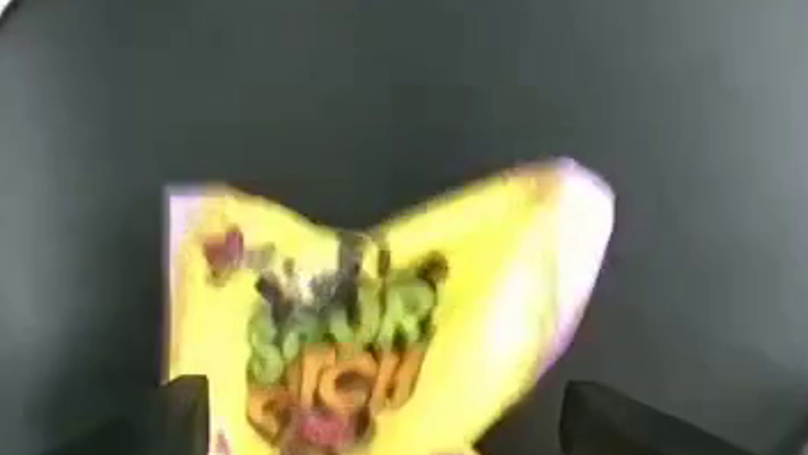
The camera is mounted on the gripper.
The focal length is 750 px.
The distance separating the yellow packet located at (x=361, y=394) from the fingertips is 1.0 centimetres.
